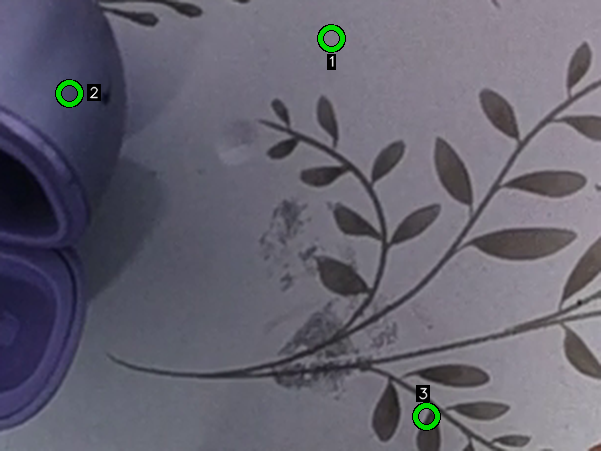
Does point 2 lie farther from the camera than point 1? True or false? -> False.
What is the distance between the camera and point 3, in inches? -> 3.4
